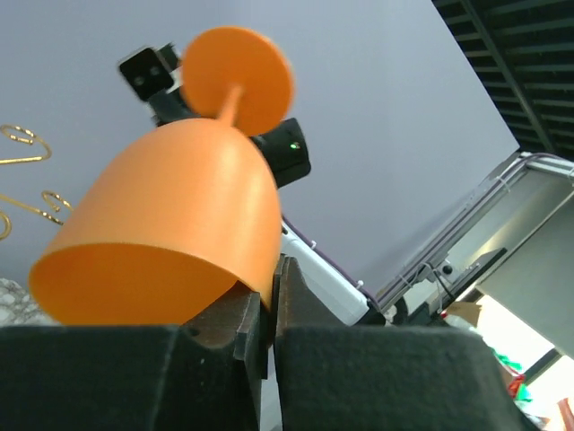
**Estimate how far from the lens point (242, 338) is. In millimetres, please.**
I'd estimate 68 mm.

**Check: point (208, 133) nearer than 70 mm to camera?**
nope

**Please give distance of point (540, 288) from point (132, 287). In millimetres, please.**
About 3097 mm.

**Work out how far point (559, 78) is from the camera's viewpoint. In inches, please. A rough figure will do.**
Roughly 85 in from the viewpoint.

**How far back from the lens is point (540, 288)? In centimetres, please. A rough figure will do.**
The depth is 254 cm.

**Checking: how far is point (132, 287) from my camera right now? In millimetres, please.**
The camera is 143 mm from point (132, 287).

